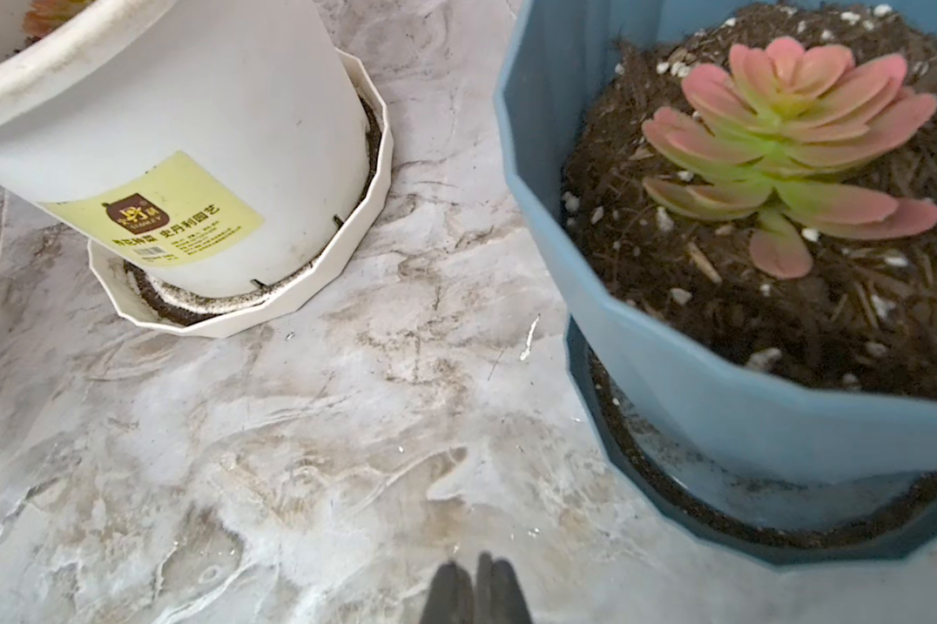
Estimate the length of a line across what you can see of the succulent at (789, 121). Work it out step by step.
Physical span ≈ 6.0 cm
Endpoints: (787, 37), (795, 276)
Span in pixels = √((795 - 787)² + (276 - 37)²) = 239 px
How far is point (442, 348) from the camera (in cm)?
24.2
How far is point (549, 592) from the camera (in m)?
0.192
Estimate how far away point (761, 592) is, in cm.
17.7
